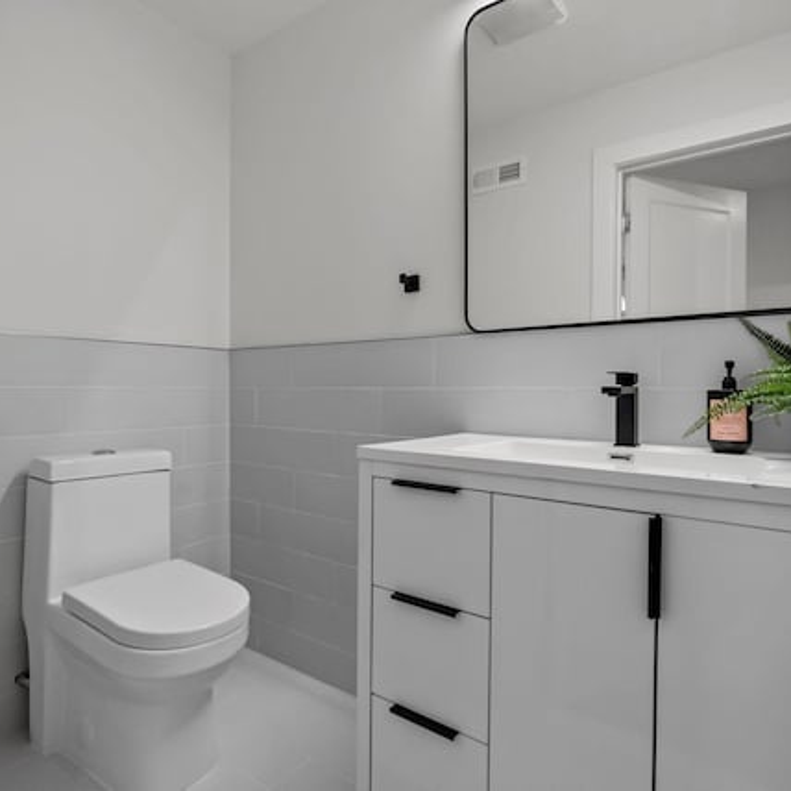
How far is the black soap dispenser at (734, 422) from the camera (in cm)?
130.7
